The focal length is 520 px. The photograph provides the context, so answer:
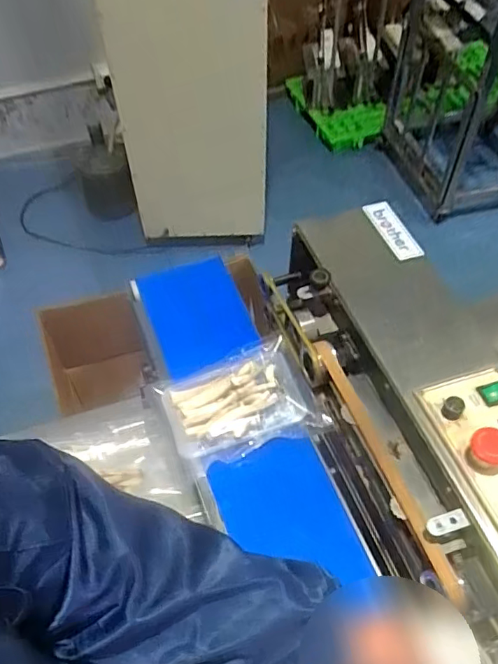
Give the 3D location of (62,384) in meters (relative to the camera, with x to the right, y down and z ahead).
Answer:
(-0.498, 0.172, 1.415)

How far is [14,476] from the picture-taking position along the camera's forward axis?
310 millimetres

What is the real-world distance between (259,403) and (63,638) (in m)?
0.350

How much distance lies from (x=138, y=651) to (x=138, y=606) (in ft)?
0.159

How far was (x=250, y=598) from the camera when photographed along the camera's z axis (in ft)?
1.107

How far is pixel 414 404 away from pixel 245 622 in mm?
303

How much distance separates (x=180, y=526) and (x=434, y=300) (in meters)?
0.448

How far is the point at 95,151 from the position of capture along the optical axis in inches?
102.03

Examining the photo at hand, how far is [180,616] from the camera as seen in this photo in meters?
0.326

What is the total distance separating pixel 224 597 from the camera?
0.335 metres

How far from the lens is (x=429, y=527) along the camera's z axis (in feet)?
1.464

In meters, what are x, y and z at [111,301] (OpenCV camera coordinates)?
(-0.307, -0.033, 1.246)

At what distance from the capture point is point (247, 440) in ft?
1.963

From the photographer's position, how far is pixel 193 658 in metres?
0.328

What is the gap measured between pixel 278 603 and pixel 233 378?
1.114ft

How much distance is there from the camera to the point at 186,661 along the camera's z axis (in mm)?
329

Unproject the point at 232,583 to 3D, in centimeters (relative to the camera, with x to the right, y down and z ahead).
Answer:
(-1.2, 18.4, 33.7)
